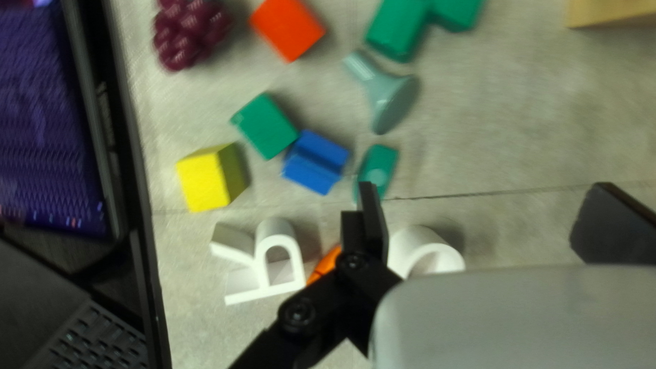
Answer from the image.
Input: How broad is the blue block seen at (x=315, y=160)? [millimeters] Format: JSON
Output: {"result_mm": 43}
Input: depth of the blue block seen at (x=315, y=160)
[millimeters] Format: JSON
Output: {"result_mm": 272}
